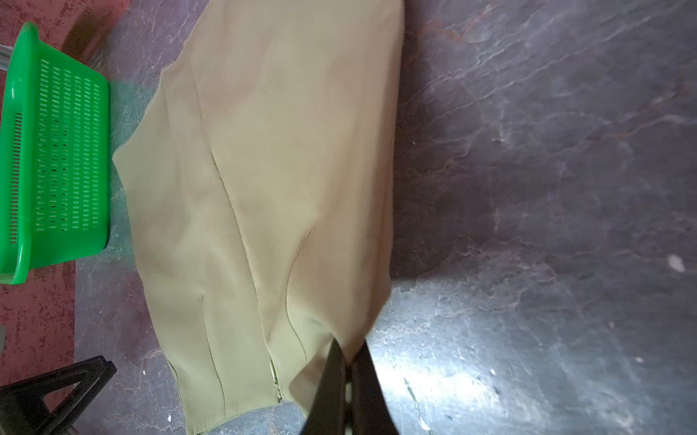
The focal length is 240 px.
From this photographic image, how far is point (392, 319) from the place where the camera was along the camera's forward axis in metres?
0.158

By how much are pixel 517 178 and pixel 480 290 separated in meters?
0.059

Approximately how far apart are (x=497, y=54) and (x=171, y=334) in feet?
1.255

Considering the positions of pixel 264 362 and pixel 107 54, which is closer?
pixel 264 362

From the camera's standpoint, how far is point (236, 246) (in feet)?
0.707

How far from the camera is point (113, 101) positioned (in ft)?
1.444

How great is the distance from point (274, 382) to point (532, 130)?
9.38 inches

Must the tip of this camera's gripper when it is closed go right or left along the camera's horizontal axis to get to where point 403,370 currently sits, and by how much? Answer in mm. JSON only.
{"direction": "right", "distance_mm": 38}

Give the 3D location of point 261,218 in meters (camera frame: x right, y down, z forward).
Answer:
(-0.067, 0.005, 0.200)

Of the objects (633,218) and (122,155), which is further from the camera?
(122,155)

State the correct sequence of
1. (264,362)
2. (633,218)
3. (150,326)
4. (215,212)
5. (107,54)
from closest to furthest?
(633,218) → (264,362) → (215,212) → (150,326) → (107,54)

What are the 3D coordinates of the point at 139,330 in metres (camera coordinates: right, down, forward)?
(-0.293, 0.159, 0.350)

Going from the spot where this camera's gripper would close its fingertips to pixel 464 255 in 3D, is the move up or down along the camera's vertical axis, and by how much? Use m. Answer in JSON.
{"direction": "up", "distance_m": 0.027}

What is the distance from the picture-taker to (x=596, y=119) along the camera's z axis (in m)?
0.112

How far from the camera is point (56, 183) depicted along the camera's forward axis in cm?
36.4

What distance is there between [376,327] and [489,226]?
0.092 m

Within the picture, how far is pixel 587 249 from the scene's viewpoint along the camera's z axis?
0.368 ft

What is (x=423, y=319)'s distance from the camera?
148 millimetres

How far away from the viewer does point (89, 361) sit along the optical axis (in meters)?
0.255

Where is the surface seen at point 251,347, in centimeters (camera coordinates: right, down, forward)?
(-7.9, 10.8, 20.9)

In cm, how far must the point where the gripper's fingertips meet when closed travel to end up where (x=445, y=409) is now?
9.3

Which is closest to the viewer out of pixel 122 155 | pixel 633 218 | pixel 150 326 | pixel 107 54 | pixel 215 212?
pixel 633 218

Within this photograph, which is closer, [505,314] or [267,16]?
[505,314]

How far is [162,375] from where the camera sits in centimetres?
31.0

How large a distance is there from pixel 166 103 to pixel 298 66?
21.8cm

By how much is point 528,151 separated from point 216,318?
273 mm

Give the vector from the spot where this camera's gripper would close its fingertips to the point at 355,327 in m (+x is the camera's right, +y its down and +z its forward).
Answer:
(0.006, -0.008, 0.001)
